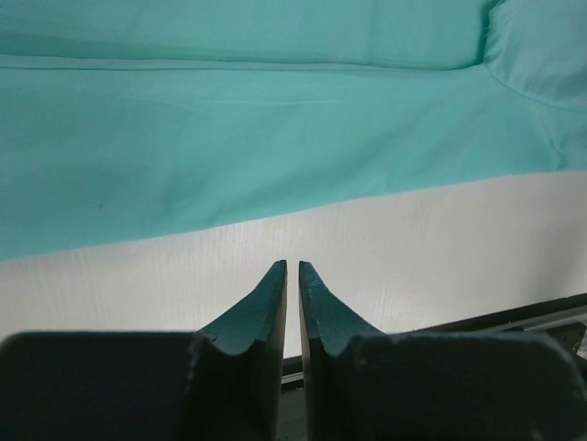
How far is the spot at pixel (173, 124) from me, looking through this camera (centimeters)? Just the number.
22.4

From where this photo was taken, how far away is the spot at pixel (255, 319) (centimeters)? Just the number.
8.6

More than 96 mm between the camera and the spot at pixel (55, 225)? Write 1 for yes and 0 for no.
1

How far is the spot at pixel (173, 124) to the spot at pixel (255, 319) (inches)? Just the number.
6.9

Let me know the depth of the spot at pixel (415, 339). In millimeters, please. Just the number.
33

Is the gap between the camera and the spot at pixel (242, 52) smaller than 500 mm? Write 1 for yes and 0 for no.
1

